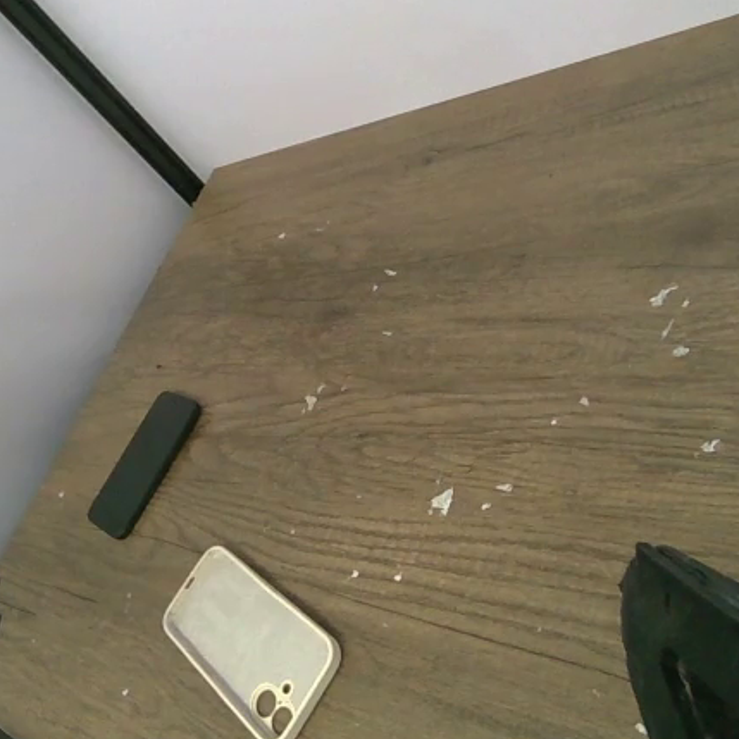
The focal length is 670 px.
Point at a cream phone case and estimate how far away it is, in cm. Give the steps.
Location: (255, 646)
Edge pixels: (214, 687), (286, 601)
Apparent size = sqrt((286 - 214)^2 + (687 - 601)^2) = 112 px
True size: about 7.8 cm
Depth = focal length * true size / apparent size = 670 * 7.8 / 112 = 46.7 cm
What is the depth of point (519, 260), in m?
0.529
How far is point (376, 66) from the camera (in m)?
0.718
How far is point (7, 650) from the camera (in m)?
0.621
